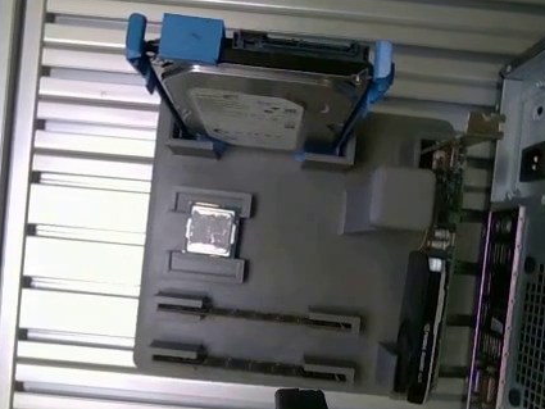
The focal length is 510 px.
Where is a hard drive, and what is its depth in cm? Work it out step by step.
Pixel: (259, 90)
Opposite edges: (142, 75), (370, 105)
Size in the image = sqrt((370 - 142)**2 + (105 - 75)**2) = 230 px
Actual size ~ 11.0 cm
Depth = focal length * actual size / size in the image = 510 * 11.0 / 230 = 24.4 cm
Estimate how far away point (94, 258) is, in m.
0.38
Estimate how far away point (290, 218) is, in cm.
36.7
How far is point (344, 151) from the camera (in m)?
0.34
